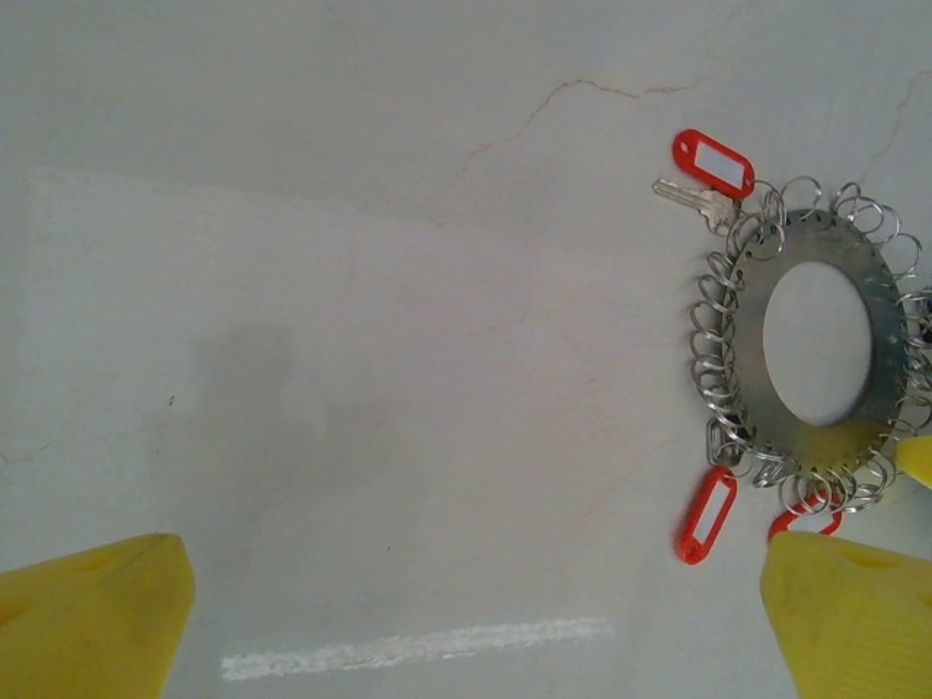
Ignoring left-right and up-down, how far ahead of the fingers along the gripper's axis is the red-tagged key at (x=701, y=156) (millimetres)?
about 215 millimetres
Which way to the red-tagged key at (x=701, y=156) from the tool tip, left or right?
right
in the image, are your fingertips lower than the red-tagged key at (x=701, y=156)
yes
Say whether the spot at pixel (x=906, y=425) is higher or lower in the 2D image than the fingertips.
higher
